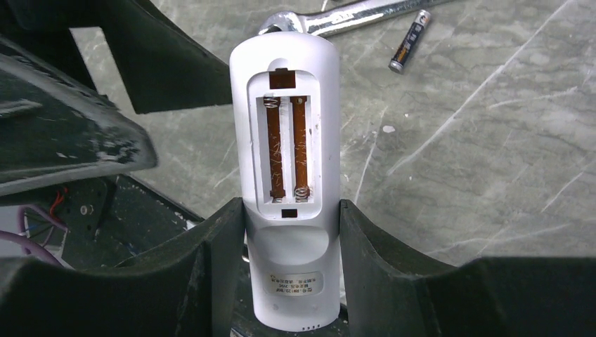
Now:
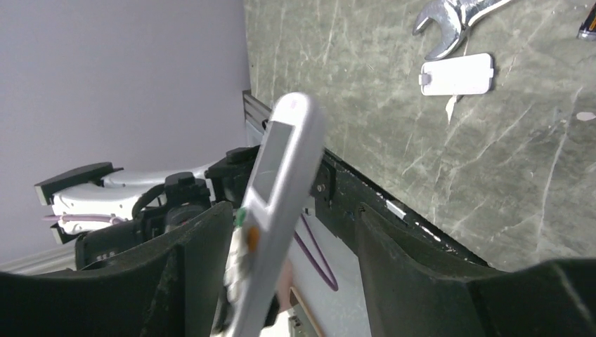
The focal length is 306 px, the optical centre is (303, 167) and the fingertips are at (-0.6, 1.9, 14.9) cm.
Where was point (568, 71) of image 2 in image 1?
[379, 93]
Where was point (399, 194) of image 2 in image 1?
[206, 212]
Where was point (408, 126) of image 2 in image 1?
[232, 132]
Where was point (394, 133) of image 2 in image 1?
[212, 140]
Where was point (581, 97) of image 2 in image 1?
[387, 114]
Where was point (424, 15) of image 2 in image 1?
[269, 23]
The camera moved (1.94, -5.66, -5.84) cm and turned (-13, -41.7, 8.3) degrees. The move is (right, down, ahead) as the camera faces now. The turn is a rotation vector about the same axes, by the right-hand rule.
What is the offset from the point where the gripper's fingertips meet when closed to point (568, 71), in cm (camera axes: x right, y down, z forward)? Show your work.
In image 1: (379, 93)
Lens distortion: small
Corrected for the turn = (379, 93) rotated by (13, 41.7, -8.3) degrees = (759, -128)
Disparity in y = -128 - 71 = -199 px
Pixels from centre = -128 - 167 = -295 px
Depth = (focal length × move down - pixels from centre × move ahead) / disparity = (306 × (-5.66) - (-295) × (-5.84)) / (-199) = (-1731.96 - 1722.8) / (-199) = -3454.76 / (-199) = 17.4 cm
Right of the camera ≈ 15.3 cm
Down from the camera ≈ -5.5 cm
Offset = (right, down, depth) - fingertips = (15.3, -5.5, 17.4) - (-0.6, 1.9, 14.9) = (15.9, -7.4, 2.5) cm
Between the fingers? no
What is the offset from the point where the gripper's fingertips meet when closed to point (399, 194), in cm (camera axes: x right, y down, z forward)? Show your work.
In image 1: (206, 212)
Lens distortion: small
Corrected for the turn = (206, 212) rotated by (13, 41.7, -8.3) degrees = (443, 136)
Disparity in y = 136 - 194 = -58 px
Pixels from centre = 136 - 167 = -31 px
Depth = (focal length × move down - pixels from centre × move ahead) / disparity = (306 × (-5.66) - (-31) × (-5.84)) / (-58) = (-1731.96 - 181.04) / (-58) = -1913 / (-58) = 33.0 cm
Right of the camera = (x - centre x) × depth / focal length = (399 - 303) × 33.0 / 306 = 10.4 cm
Down from the camera = (y - centre y) × depth / focal length = (194 - 167) × 33.0 / 306 = 2.9 cm
Offset = (right, down, depth) - fingertips = (10.4, 2.9, 33.0) - (-0.6, 1.9, 14.9) = (11.0, 1.0, 18.1) cm
Between the fingers? no
